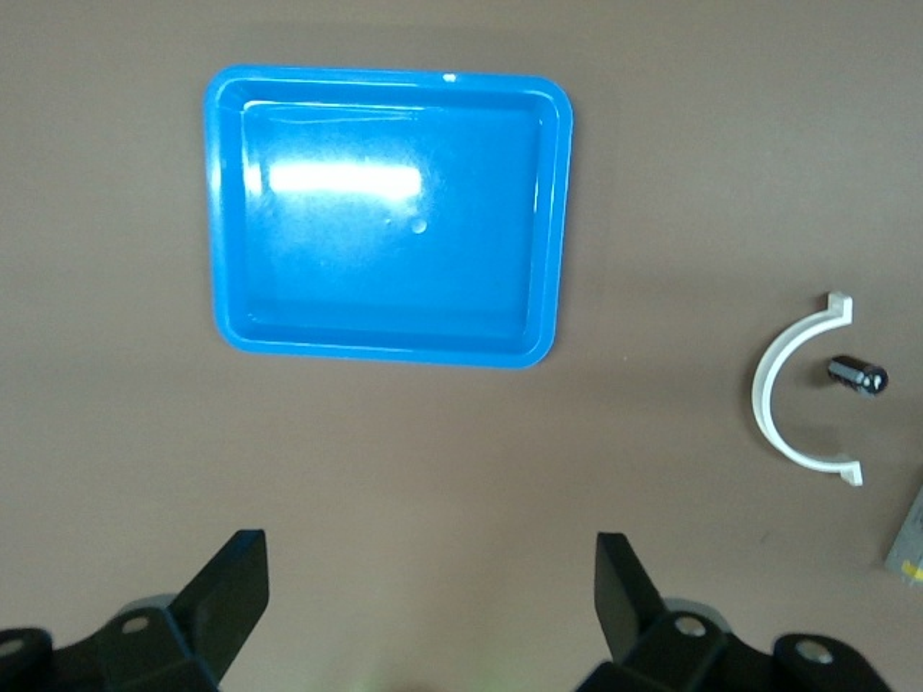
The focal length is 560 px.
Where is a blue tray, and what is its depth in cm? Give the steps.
Location: (385, 205)
Edge pixels: (209, 209), (562, 223)
Span in the image = √((562 - 209)² + (223 - 209)²) = 353 px
Actual span ≈ 32.9 cm
Depth = focal length × actual span / span in the image = 560 × 32.9 / 353 = 52.2 cm
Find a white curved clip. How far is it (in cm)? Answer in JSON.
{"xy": [838, 316], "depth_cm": 52.6}
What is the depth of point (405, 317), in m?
0.56
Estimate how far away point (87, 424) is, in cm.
60.4
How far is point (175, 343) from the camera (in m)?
0.58
